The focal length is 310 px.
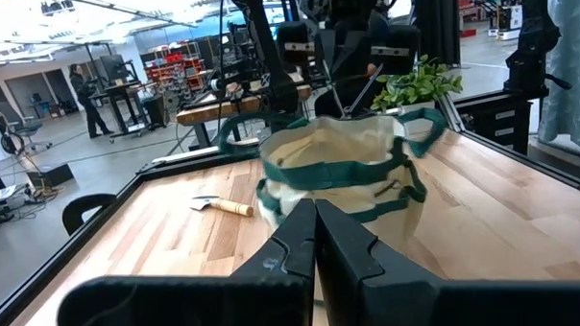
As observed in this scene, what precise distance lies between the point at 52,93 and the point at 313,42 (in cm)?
575.1

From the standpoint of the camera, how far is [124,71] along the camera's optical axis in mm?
4694

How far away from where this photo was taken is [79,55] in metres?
4.585

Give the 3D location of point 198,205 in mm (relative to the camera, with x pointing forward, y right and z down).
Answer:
(602, -178, 83)

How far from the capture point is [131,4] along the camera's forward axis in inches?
173.67

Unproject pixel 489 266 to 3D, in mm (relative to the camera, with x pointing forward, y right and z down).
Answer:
(328, 212, 110)

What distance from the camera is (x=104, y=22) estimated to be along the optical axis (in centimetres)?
445.2

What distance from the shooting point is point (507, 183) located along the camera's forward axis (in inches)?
18.02

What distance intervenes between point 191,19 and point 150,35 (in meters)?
0.672

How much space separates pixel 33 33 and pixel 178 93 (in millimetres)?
2084

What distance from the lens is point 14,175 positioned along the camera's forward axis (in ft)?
12.917

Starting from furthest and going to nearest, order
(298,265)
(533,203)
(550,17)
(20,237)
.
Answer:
(20,237)
(550,17)
(533,203)
(298,265)

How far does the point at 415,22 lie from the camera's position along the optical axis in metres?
0.689

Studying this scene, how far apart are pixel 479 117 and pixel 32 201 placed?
443.9cm

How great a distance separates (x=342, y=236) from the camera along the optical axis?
7.6cm

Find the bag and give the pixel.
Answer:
[340,172]

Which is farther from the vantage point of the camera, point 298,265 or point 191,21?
point 191,21

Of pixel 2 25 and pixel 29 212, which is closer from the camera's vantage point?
pixel 29 212
